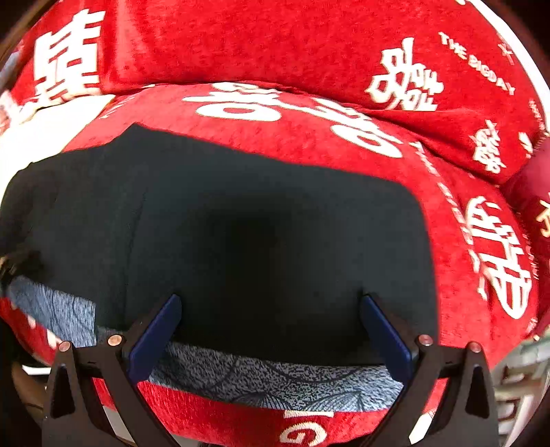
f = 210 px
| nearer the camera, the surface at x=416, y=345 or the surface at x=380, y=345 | the surface at x=416, y=345 |
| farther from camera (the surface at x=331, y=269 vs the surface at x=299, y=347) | the surface at x=331, y=269 |
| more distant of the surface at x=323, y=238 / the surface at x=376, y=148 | the surface at x=376, y=148 |
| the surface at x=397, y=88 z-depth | 28 cm |
